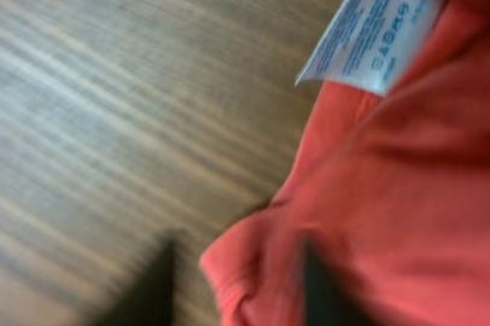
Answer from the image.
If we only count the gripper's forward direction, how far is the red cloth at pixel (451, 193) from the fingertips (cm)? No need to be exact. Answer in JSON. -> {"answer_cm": 2}
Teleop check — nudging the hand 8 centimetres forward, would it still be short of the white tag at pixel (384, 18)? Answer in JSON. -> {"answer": false}
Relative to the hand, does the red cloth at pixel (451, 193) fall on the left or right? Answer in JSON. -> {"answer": "right"}
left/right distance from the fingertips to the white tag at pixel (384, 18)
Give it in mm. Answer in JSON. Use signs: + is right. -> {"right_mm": 41}
